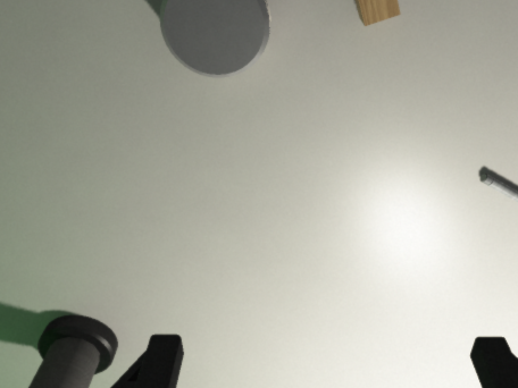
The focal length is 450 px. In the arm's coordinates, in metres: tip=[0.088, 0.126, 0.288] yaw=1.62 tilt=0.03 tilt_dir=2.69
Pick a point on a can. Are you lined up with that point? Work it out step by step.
Can: at (216, 19)
Going straight down, the gripper lands at: (296, 38)
Gap right in the picture ≈ -0.063 m
Gap up in the picture ≈ 0.022 m
Picture right, in the arm's axes = (cos(yaw), sin(yaw)) = (cos(1.62), sin(1.62)) = (-0.049, 0.999)
Picture up, in the arm's axes = (-sin(yaw), cos(yaw)) = (-0.999, -0.049)
Move = gap right × picture right + gap up × picture up = -0.063 × (-0.049, 0.999) + 0.022 × (-0.999, -0.049) = (-0.019, -0.064) m
Target = tip + move = (0.088, 0.126) + (-0.019, -0.064) = (0.069, 0.062) m
Length of the move = √((-0.019)² + (-0.064)²) = 0.067 m
Lined up (within 0.02 m)? 0.067 ≥ 0.02, so no
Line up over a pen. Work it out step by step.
Pen: at (511, 193)
Going straight down, the gripper lands at: (296, 38)
Gap right in the picture ≈ 0.219 m
Gap up in the picture ≈ -0.152 m
Picture right, in the arm's axes = (cos(yaw), sin(yaw)) = (cos(1.62), sin(1.62)) = (-0.049, 0.999)
Picture up, in the arm's axes = (-sin(yaw), cos(yaw)) = (-0.999, -0.049)
Move = gap right × picture right + gap up × picture up = 0.219 × (-0.049, 0.999) + (-0.152) × (-0.999, -0.049) = (0.141, 0.226) m
Target = tip + move = (0.088, 0.126) + (0.141, 0.226) = (0.229, 0.352) m
Length of the move = √(0.141² + 0.226²) = 0.266 m
Lined up to begin with (within 0.02 m)? 0.266 ≥ 0.02, so no
